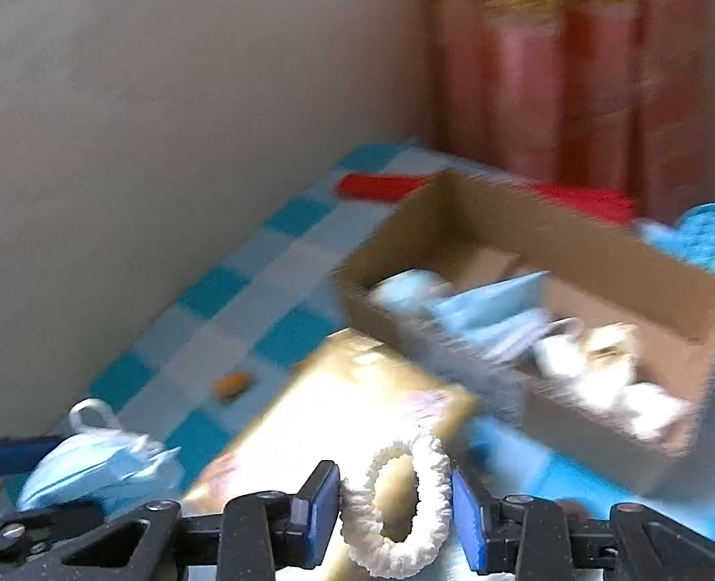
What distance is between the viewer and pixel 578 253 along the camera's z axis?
331 millimetres

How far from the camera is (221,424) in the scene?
1.089 ft

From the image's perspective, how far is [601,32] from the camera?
459 millimetres

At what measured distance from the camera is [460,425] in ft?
0.78

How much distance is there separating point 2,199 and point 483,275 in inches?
13.97

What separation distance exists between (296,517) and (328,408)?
0.16 metres

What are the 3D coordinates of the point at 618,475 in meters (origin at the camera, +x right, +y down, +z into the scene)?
(0.147, 0.101, 0.242)

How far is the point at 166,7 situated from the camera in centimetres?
31.9

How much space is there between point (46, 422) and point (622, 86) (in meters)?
0.69

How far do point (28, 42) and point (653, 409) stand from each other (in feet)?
1.45

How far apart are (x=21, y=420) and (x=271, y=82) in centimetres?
36.2

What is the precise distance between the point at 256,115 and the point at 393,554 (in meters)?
0.40

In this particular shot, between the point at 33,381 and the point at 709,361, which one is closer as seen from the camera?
the point at 709,361

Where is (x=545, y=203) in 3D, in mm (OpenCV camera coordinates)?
(128, -63, 327)

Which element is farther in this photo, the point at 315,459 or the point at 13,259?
the point at 13,259

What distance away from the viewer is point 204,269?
454 millimetres

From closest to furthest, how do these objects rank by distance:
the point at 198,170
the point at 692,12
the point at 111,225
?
the point at 111,225, the point at 198,170, the point at 692,12

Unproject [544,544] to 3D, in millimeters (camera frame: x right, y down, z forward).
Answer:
(31, 41, 71)

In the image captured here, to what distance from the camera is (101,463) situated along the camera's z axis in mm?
176

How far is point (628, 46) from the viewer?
0.47 meters

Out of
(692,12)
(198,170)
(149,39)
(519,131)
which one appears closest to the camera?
(149,39)

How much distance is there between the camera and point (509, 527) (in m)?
0.09
